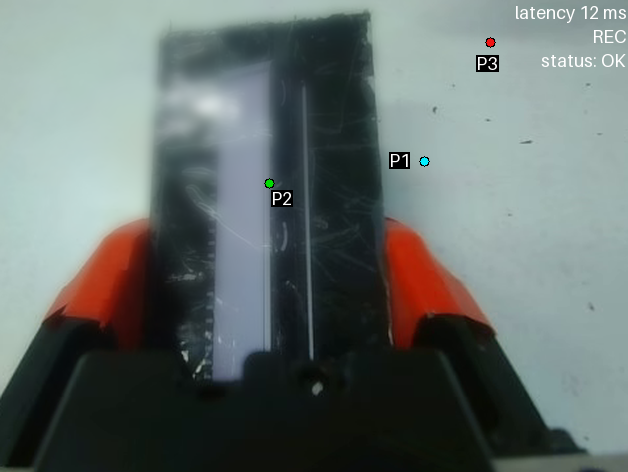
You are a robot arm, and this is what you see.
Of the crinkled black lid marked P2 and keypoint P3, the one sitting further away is keypoint P3.
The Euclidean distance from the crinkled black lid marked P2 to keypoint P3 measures 13 cm.
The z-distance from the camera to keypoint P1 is 16 cm.
